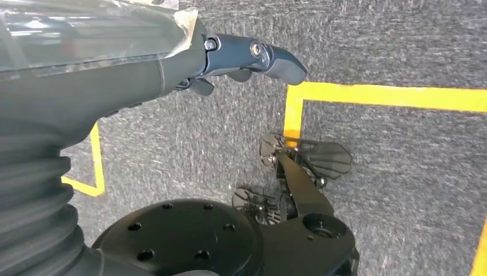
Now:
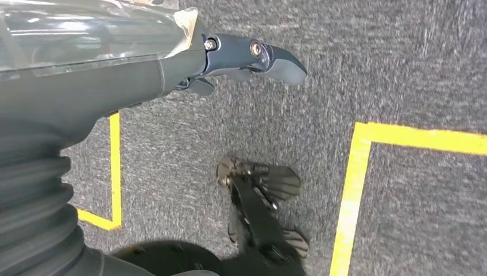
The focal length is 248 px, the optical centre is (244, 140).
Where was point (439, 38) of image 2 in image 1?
out of view
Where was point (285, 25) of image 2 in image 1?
out of view
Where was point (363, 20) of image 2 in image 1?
out of view
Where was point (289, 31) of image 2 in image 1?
out of view
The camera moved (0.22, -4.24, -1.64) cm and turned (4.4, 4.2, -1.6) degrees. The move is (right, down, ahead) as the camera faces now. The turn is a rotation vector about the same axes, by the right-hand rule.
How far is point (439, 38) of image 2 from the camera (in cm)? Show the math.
In image 1: out of view, so can't triangulate
Depth ≈ 33.9 cm
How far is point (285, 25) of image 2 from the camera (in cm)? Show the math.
In image 1: out of view, so can't triangulate
Depth ≈ 38.7 cm
